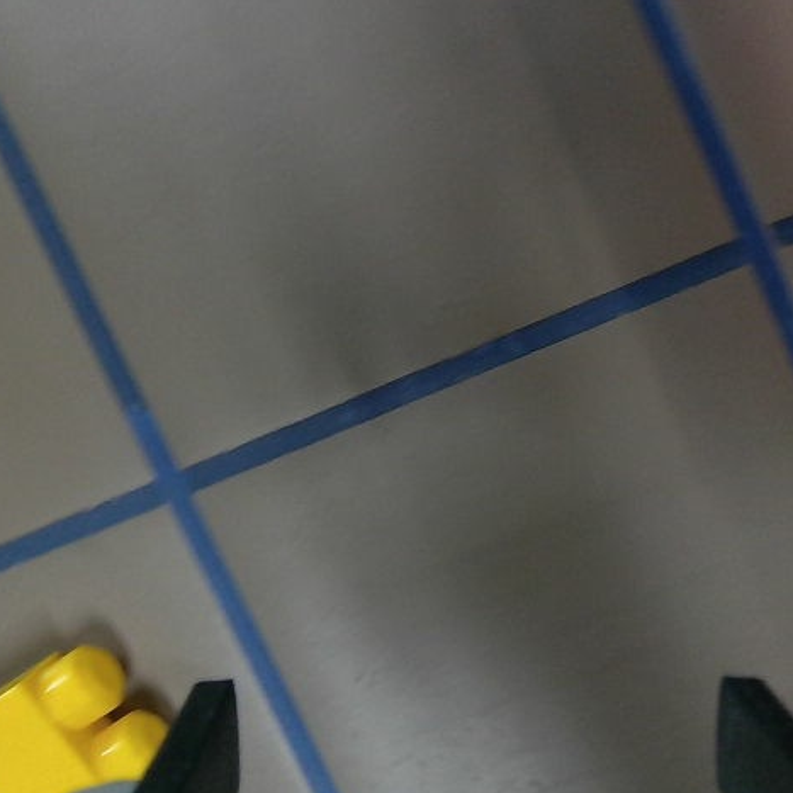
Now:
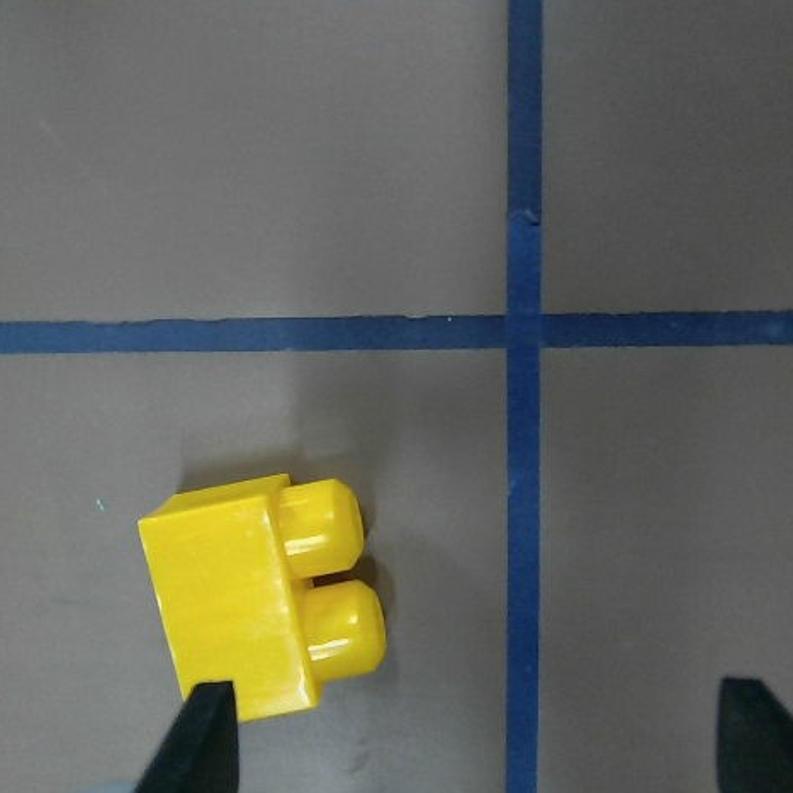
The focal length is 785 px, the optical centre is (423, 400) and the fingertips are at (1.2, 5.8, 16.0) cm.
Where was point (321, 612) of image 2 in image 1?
[103, 748]
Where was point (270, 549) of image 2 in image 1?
[40, 721]
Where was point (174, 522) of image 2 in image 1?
out of view
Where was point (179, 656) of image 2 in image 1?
out of view
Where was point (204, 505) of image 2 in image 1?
out of view
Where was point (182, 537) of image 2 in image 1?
out of view
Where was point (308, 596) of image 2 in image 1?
[97, 737]
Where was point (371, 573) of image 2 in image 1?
[145, 695]
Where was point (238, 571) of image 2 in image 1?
[26, 744]
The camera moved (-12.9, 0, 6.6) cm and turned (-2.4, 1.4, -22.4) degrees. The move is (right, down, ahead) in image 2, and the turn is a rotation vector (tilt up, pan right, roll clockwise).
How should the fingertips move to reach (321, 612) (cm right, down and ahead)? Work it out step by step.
In image 1: (103, 748)
Lens distortion: small
Corrected for the turn = (103, 748) rotated by (2.4, -1.4, 22.4) degrees = (-17, 564)
Shift in x = -17 − 321 = -338 px
Pixels from centre = -17 − 423 = -440 px
Depth = (focal length × move right − pixels from centre × move ahead) ÷ shift = (785 × (-12.9) − (-440) × 6.6) ÷ (-338) = (-10126.5 − (-2904)) ÷ (-338) = -7222.5 ÷ (-338) = 21.4 cm
Right of the camera = (x − centre x) × depth ÷ focal length = (321 − 423) × 21.4 ÷ 785 = -2.8 cm
Down from the camera = (y − centre y) × depth ÷ focal length = (612 − 400) × 21.4 ÷ 785 = 5.8 cm
Offset = (right, down, depth) − fingertips = (-2.8, 5.8, 21.4) − (1.2, 5.8, 16.0) = (-4.0, 0.0, 5.4) cm
Between the fingers? no
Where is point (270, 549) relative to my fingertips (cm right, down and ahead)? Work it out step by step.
In image 1: (40, 721)
Lens distortion: small
Corrected for the turn = (40, 721) rotated by (2.4, -1.4, 22.4) degrees = (-67, 515)
Shift in x = -67 − 270 = -337 px
Pixels from centre = -67 − 423 = -490 px
Depth = (focal length × move right − pixels from centre × move ahead) ÷ shift = (785 × (-12.9) − (-490) × 6.6) ÷ (-337) = (-10126.5 − (-3234)) ÷ (-337) = -6892.5 ÷ (-337) = 20.5 cm
Right of the camera = (x − centre x) × depth ÷ focal length = (270 − 423) × 20.5 ÷ 785 = -4.0 cm
Down from the camera = (y − centre y) × depth ÷ focal length = (549 − 400) × 20.5 ÷ 785 = 3.9 cm
Offset = (right, down, depth) − fingertips = (-4.0, 3.9, 20.5) − (1.2, 5.8, 16.0) = (-5.2, -1.9, 4.5) cm
Between the fingers? no
